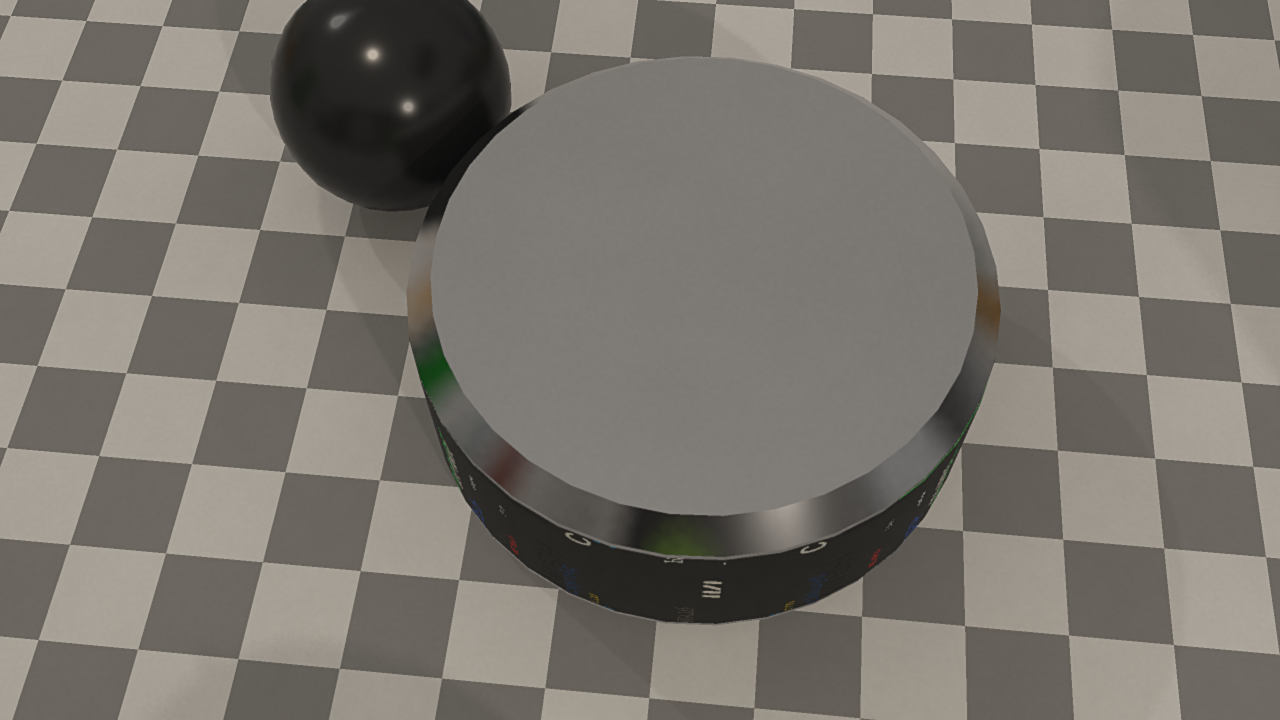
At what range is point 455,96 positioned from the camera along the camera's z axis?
0.211 m

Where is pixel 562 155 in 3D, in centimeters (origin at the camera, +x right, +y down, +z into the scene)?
(-1.2, -3.0, 20.0)

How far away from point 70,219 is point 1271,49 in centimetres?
22.4

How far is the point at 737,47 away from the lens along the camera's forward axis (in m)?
0.256

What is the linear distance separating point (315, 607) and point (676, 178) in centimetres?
8.4

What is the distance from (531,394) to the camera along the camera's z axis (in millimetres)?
180

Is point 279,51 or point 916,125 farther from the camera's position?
point 916,125

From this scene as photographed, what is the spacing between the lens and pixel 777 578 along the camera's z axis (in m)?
0.182

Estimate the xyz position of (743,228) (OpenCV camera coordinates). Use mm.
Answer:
(15, -19, 193)

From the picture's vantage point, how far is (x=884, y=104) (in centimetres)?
24.9

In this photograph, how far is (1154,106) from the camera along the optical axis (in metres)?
0.248

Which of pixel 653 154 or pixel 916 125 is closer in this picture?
pixel 653 154

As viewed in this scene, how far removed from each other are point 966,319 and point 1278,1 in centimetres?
12.7

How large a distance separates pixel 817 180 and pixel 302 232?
94 mm

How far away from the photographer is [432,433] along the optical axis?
0.216 metres

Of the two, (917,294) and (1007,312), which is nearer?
(917,294)

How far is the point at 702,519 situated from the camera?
0.171 metres
